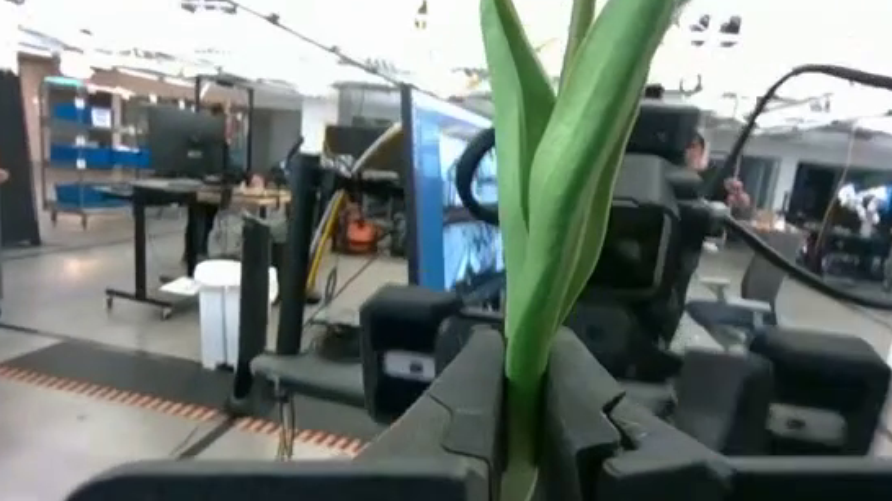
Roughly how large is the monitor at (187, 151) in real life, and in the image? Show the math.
Real size ≈ 49.6 cm
Opposite edges: (187, 111), (187, 177)
Size in the image = 177 − 111 = 66 px
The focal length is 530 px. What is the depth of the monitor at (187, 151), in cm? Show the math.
Depth = focal length × real size ÷ size in the image = 530 × 49.6 ÷ 66 = 398.3 cm
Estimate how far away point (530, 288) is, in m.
0.085
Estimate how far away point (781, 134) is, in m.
5.188
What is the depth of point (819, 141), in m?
5.130
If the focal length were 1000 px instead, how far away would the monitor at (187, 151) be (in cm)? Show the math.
Depth = focal length × real size ÷ size in the image = 1000 × 49.6 ÷ 66 = 751.5 cm
